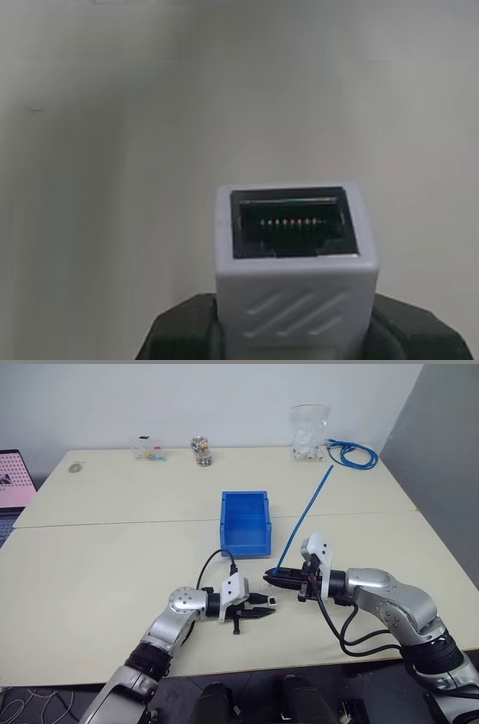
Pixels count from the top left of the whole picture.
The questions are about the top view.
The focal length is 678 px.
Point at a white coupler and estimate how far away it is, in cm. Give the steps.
Location: (296, 306)
Opposite edges: (218, 306), (372, 306)
Apparent size = 372 - 218 = 154 px
True size ≈ 1.9 cm
Depth = focal length × true size / apparent size = 678 × 1.9 / 154 = 8.4 cm
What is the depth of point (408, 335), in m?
0.079
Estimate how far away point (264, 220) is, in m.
0.089
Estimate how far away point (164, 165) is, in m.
0.156
